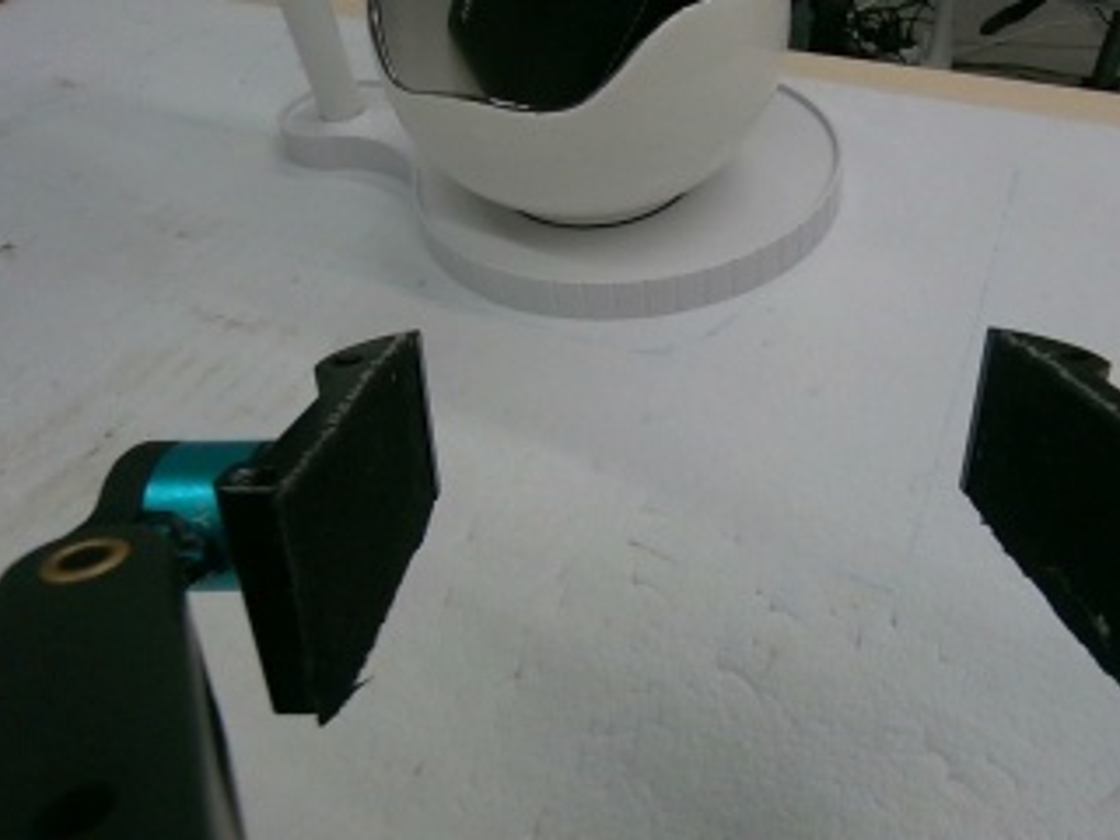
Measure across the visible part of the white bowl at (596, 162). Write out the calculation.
True span ≈ 11.0 cm
Edges: (397, 112), (757, 112)
Span in pixels = 757 - 397 = 360 px
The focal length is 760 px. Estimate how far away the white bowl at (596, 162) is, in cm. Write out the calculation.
Depth = focal length · true span / span in pixels = 760 · 11.0 / 360 = 23.2 cm
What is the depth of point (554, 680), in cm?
17.1
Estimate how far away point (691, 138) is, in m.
0.225
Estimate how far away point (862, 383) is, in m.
0.225
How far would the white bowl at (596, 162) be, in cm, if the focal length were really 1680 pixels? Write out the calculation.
Depth = focal length · true span / span in pixels = 1680 · 11.0 / 360 = 51.3 cm
